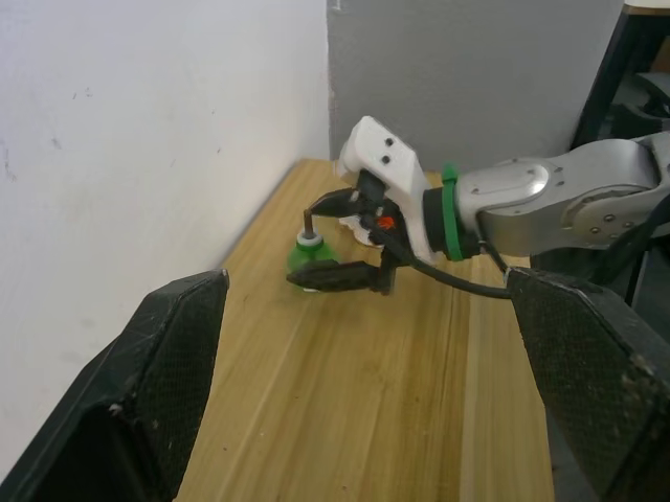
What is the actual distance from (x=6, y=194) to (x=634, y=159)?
1.119 feet

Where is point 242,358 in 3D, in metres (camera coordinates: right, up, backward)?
(-0.075, -0.087, -0.331)

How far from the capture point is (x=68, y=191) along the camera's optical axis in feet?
0.764

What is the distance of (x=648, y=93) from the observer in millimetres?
836

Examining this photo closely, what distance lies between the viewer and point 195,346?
78mm

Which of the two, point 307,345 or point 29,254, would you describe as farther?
point 307,345

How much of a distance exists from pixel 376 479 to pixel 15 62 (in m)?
0.305

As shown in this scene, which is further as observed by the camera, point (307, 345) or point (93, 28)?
point (307, 345)

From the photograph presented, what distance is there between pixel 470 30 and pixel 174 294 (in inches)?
24.61

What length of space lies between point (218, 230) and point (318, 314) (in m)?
0.124

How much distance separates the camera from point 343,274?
33.6 centimetres

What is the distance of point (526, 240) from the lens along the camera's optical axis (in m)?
0.270

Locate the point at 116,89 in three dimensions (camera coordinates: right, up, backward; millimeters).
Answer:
(-137, 101, -254)

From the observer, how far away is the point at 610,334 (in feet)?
0.217

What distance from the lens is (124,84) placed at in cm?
25.9

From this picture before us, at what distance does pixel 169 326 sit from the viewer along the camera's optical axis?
69 mm

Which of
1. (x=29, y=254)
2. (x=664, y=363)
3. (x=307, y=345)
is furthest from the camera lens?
(x=307, y=345)

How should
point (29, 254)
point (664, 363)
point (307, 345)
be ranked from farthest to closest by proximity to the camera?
point (307, 345)
point (29, 254)
point (664, 363)

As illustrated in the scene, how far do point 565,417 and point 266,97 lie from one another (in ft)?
1.457

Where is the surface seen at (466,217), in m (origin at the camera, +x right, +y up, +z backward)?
(0.088, 0.022, -0.276)

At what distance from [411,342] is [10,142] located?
0.292 m

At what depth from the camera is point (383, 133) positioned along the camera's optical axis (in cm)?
27.7
